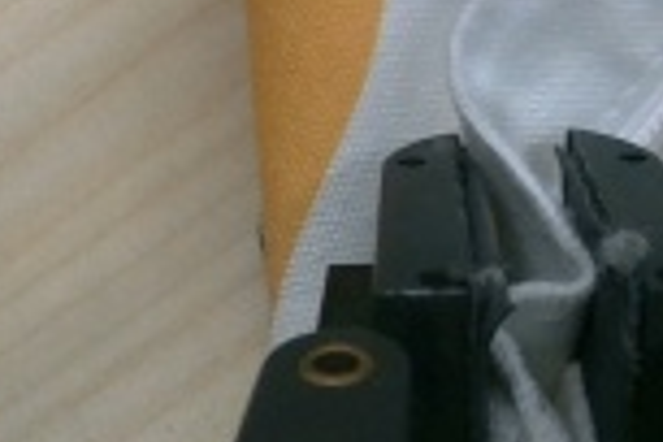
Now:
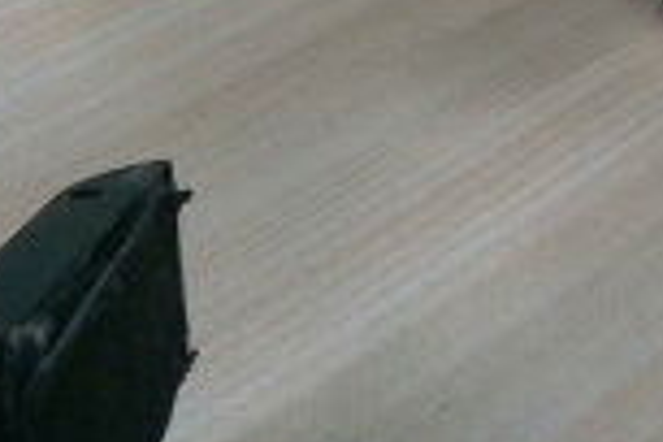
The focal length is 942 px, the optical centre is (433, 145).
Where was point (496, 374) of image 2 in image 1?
out of view
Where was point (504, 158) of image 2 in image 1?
out of view
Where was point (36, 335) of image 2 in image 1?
on the gripper
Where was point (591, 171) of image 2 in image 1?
out of view
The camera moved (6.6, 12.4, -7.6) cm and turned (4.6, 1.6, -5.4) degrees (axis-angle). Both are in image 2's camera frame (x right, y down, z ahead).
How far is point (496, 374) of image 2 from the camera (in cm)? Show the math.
Same point in image 1: out of view, so can't triangulate
Estimated depth ≈ 13.7 cm
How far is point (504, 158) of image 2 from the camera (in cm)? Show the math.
Same point in image 1: out of view, so can't triangulate
Estimated depth ≈ 15.9 cm
